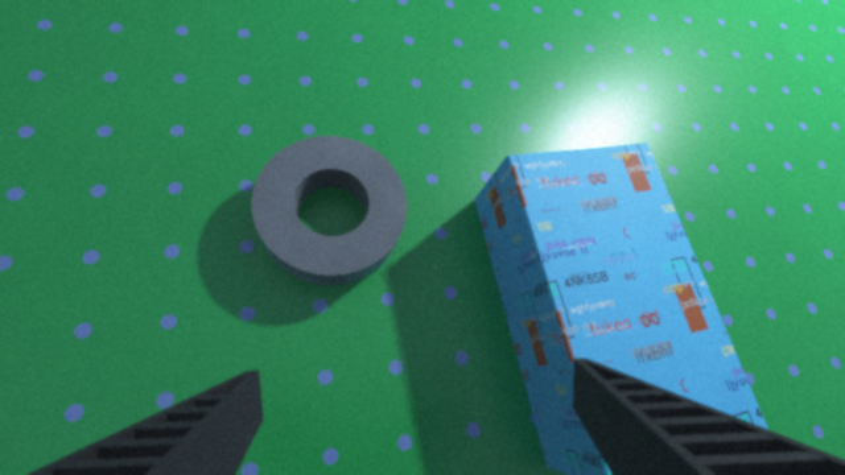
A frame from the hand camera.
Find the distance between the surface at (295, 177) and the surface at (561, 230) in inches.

5

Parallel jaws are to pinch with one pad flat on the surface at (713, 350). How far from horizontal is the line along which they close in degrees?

90

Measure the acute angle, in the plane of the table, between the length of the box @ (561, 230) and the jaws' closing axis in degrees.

80

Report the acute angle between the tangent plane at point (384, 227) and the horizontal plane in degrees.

0

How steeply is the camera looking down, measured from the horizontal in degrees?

67

